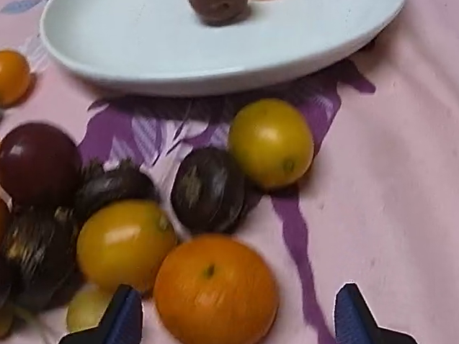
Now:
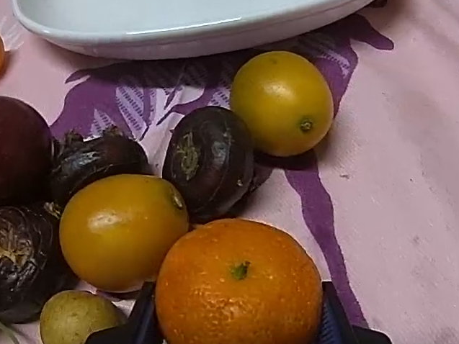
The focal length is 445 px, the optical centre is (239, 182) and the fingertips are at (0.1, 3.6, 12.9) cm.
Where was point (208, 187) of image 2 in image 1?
[206, 213]
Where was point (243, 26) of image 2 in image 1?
[243, 73]
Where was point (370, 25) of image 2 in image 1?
[357, 69]
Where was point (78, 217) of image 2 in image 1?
[94, 232]
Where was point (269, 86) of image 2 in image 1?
[260, 131]
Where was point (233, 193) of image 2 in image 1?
[226, 218]
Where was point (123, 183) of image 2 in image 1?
[133, 206]
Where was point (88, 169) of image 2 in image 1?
[106, 194]
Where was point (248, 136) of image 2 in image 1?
[240, 172]
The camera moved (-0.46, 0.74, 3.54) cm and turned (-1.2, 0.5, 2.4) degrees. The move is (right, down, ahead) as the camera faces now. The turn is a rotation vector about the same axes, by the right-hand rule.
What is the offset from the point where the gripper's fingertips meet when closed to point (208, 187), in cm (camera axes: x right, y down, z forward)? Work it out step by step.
Same point in image 1: (206, 213)
Lens distortion: small
Corrected for the turn = (206, 213) rotated by (1.2, -0.5, -2.4) degrees = (203, 205)
Disparity in y = 205 - 187 = 18 px
Pixels from centre = 205 - 182 = 23 px
Depth = (focal length * move down - pixels from centre * move ahead) / disparity = (445 * 0.74 - 23 * 3.54) / 18 = (329.3 - 81.42) / 18 = 247.88 / 18 = 13.8 cm
Right of the camera = (x - centre x) * depth / focal length = (208 - 239) * 13.8 / 445 = -1.0 cm
Down from the camera = (y - centre y) * depth / focal length = (187 - 182) * 13.8 / 445 = 0.2 cm
Offset = (right, down, depth) - fingertips = (-1.0, 0.2, 13.8) - (0.1, 3.6, 12.9) = (-1.1, -3.4, 0.9) cm
Between the fingers? no
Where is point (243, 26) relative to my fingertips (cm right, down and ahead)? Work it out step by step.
Same point in image 1: (243, 73)
Lens distortion: too large to triangulate
Depth: about 17.0 cm
Right of the camera: about 0.2 cm
Down from the camera: about -6.2 cm
Offset = (right, down, depth) - fingertips = (0.2, -6.2, 17.0) - (0.1, 3.6, 12.9) = (0.1, -9.8, 4.1) cm
Between the fingers? no
